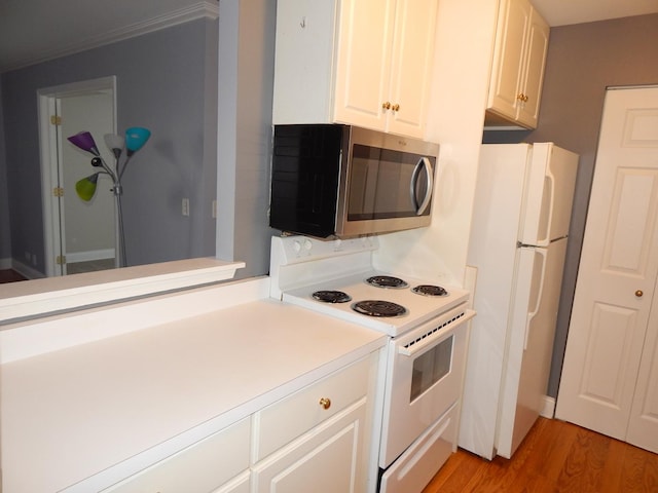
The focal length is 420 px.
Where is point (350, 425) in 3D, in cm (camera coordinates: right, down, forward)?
(7, 60, 141)

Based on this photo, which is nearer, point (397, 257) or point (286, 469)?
point (286, 469)

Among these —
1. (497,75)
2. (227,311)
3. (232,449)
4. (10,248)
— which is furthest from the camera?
(10,248)

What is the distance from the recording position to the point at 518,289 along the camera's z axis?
6.88 ft

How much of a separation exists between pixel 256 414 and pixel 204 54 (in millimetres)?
2493

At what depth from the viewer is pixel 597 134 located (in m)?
2.43

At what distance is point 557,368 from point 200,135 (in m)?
2.77

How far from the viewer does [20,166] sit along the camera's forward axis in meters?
4.89

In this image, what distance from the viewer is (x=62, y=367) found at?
1.10 m

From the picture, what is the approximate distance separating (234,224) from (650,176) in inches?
88.7

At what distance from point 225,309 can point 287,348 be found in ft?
1.37

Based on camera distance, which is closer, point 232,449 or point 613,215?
point 232,449

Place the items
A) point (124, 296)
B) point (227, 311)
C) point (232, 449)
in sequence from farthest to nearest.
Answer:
point (227, 311), point (124, 296), point (232, 449)

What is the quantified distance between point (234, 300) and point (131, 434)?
84cm

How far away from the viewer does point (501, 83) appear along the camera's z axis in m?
1.97

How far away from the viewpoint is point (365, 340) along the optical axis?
1.41 metres

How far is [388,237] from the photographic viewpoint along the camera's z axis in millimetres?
2271

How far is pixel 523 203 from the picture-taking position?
203cm

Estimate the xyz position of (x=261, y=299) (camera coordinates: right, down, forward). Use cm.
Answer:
(-28, 22, 176)

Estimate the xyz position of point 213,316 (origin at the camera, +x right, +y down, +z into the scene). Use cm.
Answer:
(-42, 26, 154)

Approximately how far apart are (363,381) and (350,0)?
1299mm

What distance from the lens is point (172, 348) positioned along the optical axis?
1251mm

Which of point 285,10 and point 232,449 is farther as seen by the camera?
point 285,10
